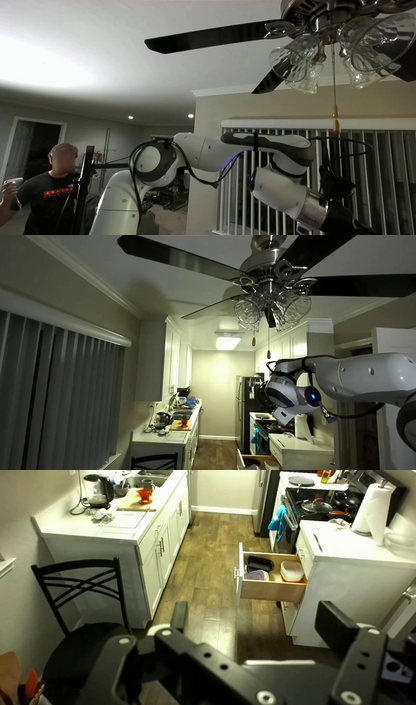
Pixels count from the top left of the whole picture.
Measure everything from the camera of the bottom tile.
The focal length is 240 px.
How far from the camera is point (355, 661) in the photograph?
0.09 m

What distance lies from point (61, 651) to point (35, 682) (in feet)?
2.36

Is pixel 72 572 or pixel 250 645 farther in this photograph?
pixel 250 645

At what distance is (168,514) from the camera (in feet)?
7.70

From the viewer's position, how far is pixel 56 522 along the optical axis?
1689mm

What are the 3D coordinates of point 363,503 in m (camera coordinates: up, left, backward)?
(0.568, -1.026, -1.596)

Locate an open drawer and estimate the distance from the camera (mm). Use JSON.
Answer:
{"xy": [272, 591], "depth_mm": 1726}

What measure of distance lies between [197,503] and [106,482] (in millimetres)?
2546

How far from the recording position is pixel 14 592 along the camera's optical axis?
141.0 cm

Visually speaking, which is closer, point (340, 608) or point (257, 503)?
point (340, 608)

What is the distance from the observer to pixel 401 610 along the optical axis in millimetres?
1548

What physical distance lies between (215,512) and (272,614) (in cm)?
265.2

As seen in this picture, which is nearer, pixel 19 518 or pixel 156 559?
pixel 19 518

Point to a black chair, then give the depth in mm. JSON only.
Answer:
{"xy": [77, 565], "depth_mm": 1402}

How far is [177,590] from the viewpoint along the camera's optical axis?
2.67 metres

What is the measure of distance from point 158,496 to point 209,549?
4.236ft

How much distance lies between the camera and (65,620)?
1.85 metres

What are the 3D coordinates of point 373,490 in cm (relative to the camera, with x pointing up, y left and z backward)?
(60.2, -101.6, -147.7)

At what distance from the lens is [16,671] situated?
78.8 cm
